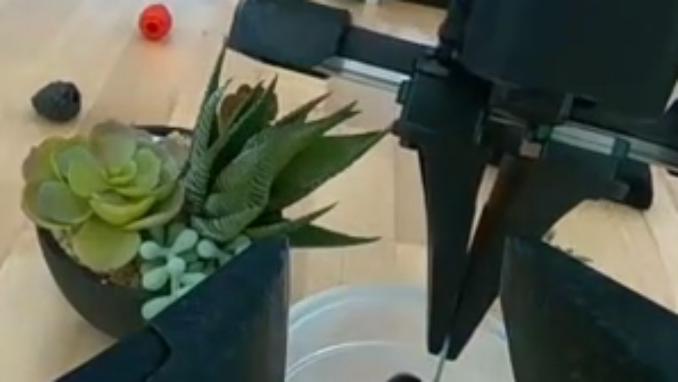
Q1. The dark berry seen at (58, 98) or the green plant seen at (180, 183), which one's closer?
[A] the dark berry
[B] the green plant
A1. B

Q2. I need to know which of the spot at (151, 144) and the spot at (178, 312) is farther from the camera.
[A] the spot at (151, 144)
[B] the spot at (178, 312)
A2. A

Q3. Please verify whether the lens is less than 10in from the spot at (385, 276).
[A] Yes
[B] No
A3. B

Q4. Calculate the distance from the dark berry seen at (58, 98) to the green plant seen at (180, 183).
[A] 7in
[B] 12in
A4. A

